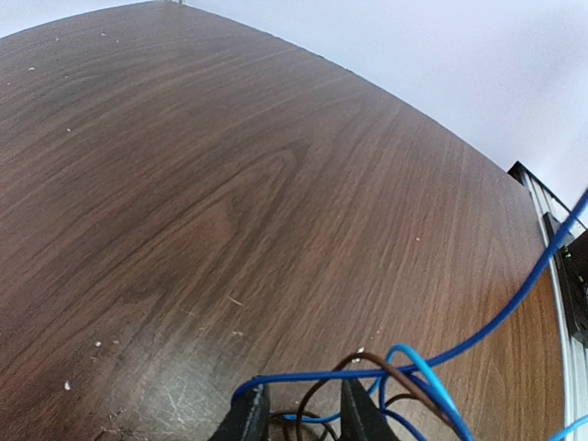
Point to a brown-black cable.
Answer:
[301,405]

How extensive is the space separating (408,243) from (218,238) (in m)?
0.121

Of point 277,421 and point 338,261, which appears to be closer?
point 277,421

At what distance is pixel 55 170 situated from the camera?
0.138 meters

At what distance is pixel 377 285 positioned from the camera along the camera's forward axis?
164 millimetres

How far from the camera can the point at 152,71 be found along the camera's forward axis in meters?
0.237

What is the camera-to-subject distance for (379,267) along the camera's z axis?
17.3 centimetres

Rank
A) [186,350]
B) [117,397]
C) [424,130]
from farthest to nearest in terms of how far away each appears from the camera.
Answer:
[424,130] > [186,350] > [117,397]

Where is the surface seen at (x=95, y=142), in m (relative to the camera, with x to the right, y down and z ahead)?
(-0.131, -0.055, 0.161)

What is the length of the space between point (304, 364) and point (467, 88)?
0.448m

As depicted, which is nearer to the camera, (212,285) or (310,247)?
(212,285)

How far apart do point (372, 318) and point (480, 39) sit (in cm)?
42.4

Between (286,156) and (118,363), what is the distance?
16.4cm

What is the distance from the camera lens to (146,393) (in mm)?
94

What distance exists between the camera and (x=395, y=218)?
8.21 inches

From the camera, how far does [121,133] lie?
174mm

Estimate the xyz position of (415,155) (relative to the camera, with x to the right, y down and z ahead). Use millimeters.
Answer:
(113, -73, 286)

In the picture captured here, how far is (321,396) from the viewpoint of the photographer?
0.381 ft
